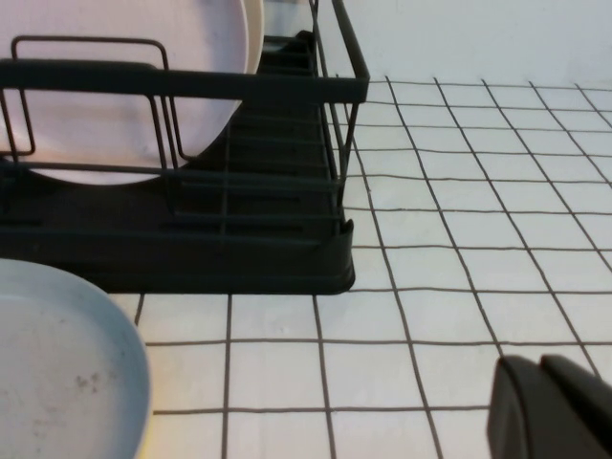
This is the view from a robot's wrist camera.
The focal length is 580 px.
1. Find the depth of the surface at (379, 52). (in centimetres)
About 57.9 cm
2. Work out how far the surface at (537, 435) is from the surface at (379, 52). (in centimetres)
About 54.2 cm
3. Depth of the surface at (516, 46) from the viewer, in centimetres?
About 59.1 cm
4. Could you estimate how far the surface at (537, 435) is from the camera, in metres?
About 0.083 m
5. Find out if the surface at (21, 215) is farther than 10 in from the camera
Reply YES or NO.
YES
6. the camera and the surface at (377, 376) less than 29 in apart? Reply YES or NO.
YES
